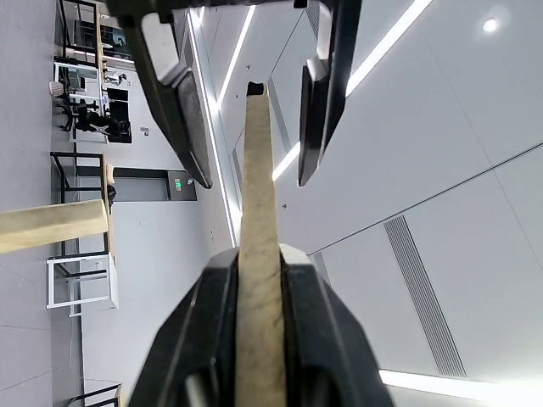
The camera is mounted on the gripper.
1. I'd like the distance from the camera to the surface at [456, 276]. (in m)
1.36 meters
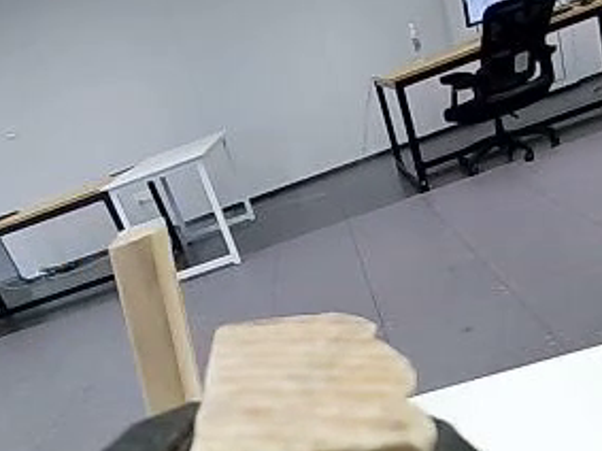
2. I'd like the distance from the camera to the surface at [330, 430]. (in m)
0.07 meters
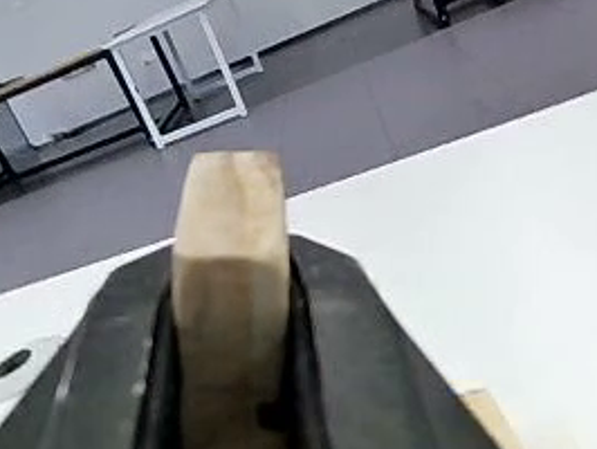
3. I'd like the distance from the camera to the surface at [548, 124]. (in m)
0.42 meters
